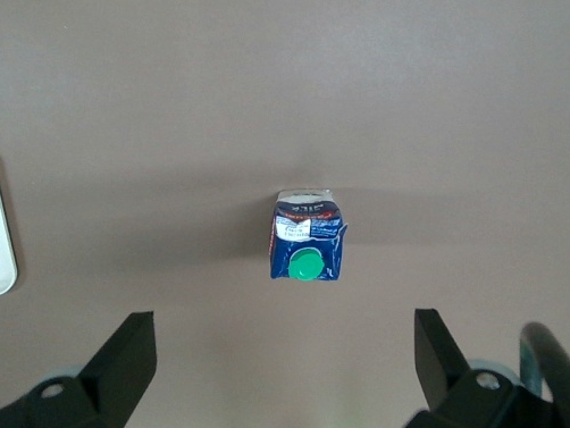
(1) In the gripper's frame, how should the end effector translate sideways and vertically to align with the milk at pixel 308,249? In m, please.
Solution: 0.008 m to the right, 0.059 m down.
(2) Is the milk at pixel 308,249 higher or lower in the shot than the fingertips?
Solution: Higher.
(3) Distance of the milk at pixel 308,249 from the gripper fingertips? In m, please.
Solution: 0.264 m.
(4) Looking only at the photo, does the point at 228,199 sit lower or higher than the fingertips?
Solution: Higher.
